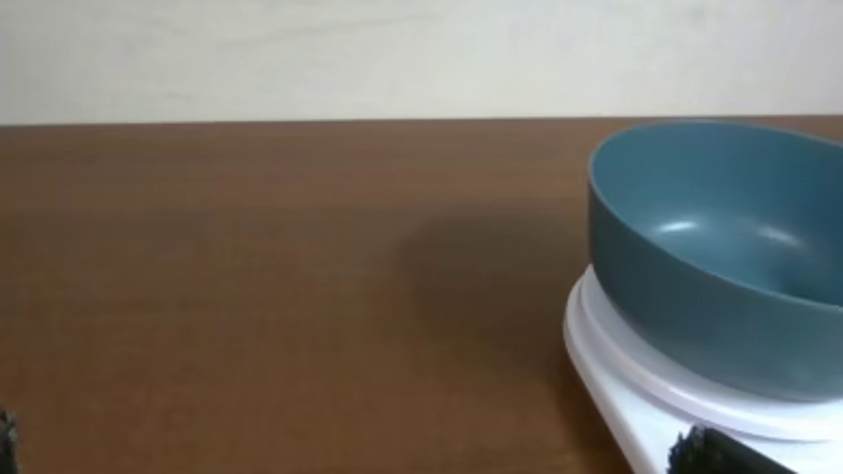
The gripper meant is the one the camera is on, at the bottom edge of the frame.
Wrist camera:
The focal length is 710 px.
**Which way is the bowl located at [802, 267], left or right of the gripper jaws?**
I'd say right.

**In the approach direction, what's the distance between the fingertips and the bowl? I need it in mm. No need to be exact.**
I'd say 246 mm.

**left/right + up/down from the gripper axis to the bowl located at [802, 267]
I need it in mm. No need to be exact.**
It's 235 mm to the right and 115 mm down in the gripper's frame.

